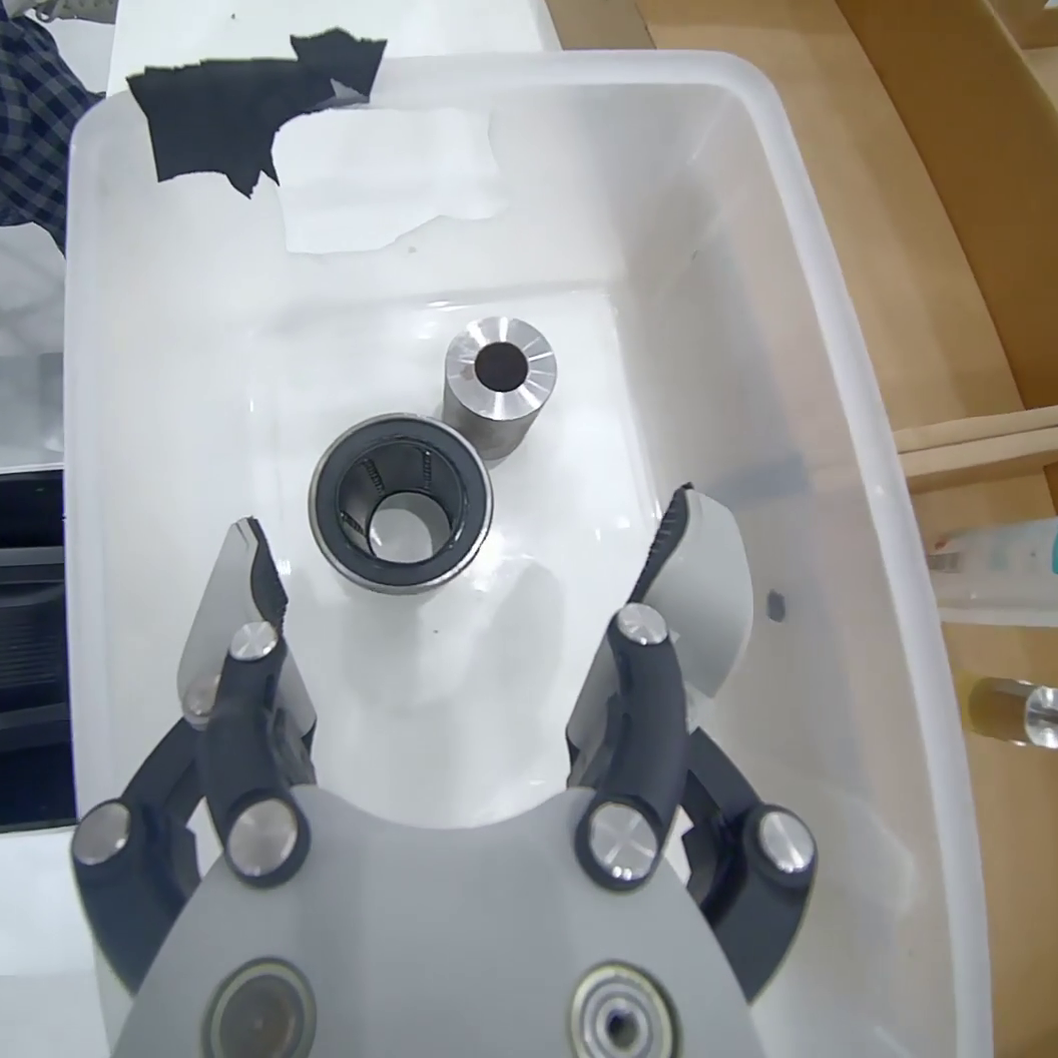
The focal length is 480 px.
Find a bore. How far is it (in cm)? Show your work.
Position in the image: (497, 387)
Opposite edges: (474, 366), (528, 366)
Size in the image = 528 − 474 = 54 px
Actual size ≈ 1.8 cm
Distance = focal length × actual size ÷ size in the image = 480 × 1.8 ÷ 54 = 16.0 cm
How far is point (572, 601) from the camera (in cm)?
20.1
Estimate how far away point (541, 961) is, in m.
0.05
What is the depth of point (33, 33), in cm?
33.4
